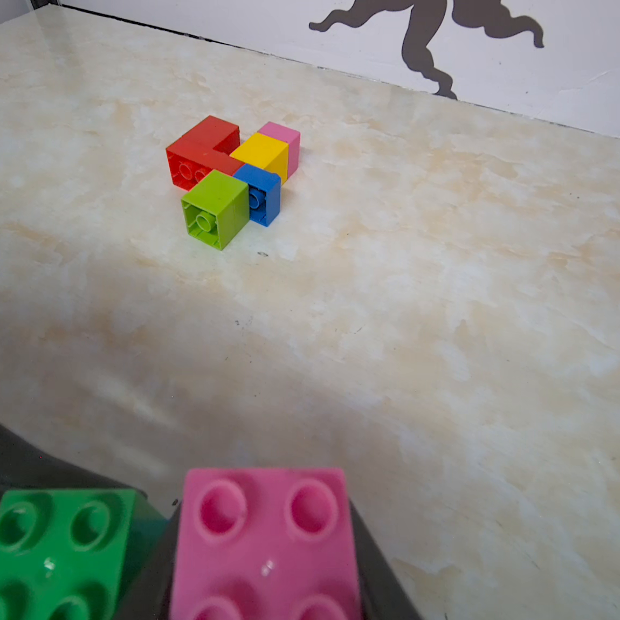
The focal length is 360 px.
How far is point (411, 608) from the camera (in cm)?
6.1
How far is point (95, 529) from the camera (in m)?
0.08
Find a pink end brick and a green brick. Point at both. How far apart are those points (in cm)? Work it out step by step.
Pink end brick: at (266, 569), depth ≈ 6.2 cm
Green brick: at (216, 207), depth ≈ 24.6 cm
Offset across the image ≈ 11.2 cm
Depth offset = 24.6 - 6.2 = 18.4 cm
Distance = sqrt(offset across the image^2 + depth offset^2) = sqrt(11.2^2 + 18.4^2) = 21.5 cm
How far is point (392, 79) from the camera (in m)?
0.45
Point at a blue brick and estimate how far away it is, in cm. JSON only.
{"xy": [263, 180], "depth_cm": 26.3}
